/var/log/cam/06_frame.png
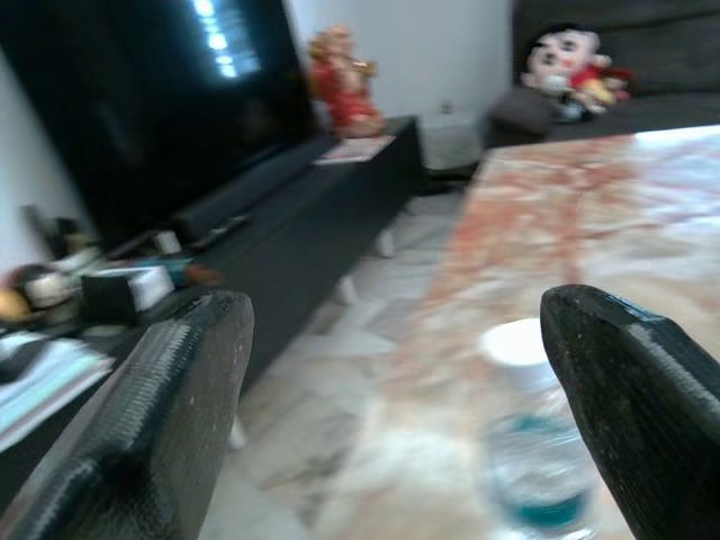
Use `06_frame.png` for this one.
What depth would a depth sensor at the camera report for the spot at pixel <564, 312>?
8.9 centimeters
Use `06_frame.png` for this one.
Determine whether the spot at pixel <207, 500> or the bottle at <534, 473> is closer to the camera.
the spot at pixel <207, 500>
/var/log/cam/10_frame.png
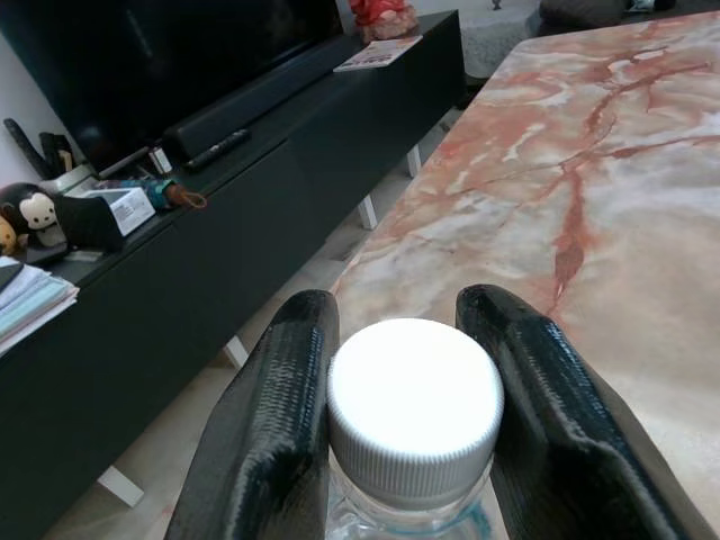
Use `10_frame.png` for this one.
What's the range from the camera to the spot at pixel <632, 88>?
45.1 centimeters
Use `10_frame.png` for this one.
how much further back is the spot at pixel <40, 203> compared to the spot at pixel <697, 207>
66.5 centimeters
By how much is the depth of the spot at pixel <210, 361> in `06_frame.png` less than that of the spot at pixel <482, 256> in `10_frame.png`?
23.4 centimeters
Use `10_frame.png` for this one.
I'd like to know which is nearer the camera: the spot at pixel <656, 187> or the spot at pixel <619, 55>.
the spot at pixel <656, 187>
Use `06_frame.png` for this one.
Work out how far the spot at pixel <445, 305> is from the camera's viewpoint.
46.3 centimeters
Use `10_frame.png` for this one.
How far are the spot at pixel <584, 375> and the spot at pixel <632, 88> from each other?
49.3 centimeters
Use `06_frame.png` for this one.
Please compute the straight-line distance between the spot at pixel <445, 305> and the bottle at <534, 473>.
26.3 centimeters
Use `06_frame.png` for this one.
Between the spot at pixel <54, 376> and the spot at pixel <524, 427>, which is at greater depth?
the spot at pixel <54, 376>
